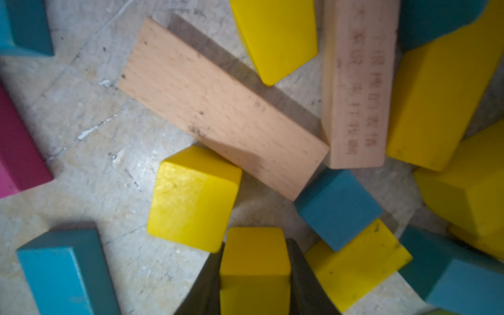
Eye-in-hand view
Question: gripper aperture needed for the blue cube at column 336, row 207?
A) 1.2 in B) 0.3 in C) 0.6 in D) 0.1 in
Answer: A) 1.2 in

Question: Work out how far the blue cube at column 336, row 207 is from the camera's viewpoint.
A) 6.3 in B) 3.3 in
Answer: B) 3.3 in

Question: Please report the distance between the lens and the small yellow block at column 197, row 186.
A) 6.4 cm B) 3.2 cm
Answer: A) 6.4 cm

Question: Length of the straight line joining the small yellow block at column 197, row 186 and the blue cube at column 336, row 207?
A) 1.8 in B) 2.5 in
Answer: B) 2.5 in

